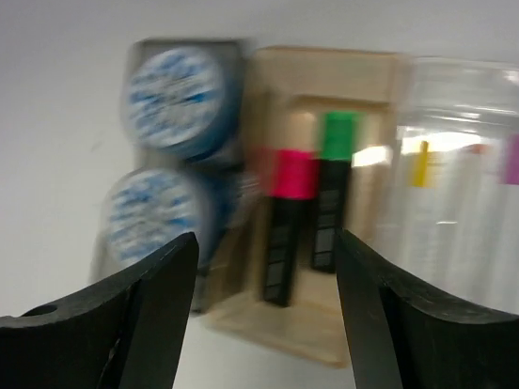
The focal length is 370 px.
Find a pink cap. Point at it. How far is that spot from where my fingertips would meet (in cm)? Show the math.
Where the fingertips would meet: pixel (265, 239), depth ≈ 14.9 cm
Pink cap: pixel (296, 165), depth ≈ 24.4 cm
Forward = object depth - fingertip depth = 24.4 - 14.9 = 9.5 cm
Right of the fingertips ≈ 1.7 cm
Down from the fingertips ≈ -3.6 cm
Total distance = √(forward² + right² + down²) = √(9.5² + 1.7² + (-3.6)²) = 10.3 cm
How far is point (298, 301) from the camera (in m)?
0.250
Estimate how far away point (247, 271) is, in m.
0.252
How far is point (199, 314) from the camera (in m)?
0.207
